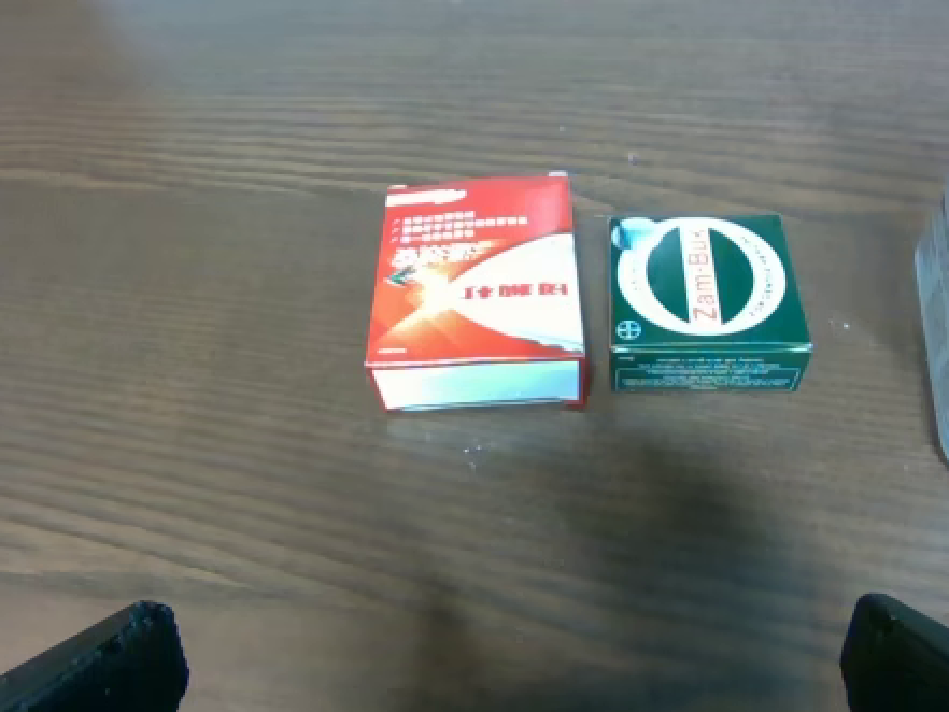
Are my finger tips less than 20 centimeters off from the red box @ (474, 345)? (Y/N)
Y.
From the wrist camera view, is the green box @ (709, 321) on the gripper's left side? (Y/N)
N.
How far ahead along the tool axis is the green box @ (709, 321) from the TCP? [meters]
Roughly 0.142 meters ahead of the tips.
